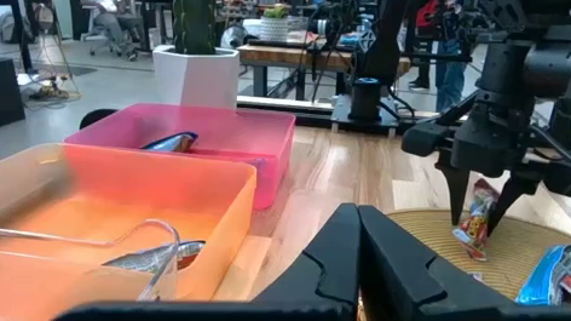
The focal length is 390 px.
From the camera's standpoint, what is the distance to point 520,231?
42.5 cm

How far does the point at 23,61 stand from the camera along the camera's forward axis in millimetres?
4205

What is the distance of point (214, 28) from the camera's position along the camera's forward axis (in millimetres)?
663

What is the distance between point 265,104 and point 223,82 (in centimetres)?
17.0

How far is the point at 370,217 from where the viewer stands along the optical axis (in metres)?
0.091

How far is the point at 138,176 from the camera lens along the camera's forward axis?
1.514 feet

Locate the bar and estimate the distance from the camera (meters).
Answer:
(478,221), 0.387 meters

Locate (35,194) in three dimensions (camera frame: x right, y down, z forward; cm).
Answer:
(-27.7, 3.8, 46.6)

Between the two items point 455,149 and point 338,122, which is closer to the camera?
point 455,149

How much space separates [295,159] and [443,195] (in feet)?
0.749

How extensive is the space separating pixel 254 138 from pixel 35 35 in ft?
14.819

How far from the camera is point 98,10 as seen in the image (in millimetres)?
4535

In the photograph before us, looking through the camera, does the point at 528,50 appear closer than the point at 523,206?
Yes

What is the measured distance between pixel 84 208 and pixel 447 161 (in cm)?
41.1

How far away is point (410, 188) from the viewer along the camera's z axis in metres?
0.525

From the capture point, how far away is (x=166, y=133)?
0.643 m

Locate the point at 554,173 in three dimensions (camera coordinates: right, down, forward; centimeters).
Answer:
(25.7, 1.3, 34.8)

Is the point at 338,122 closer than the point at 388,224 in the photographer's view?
No
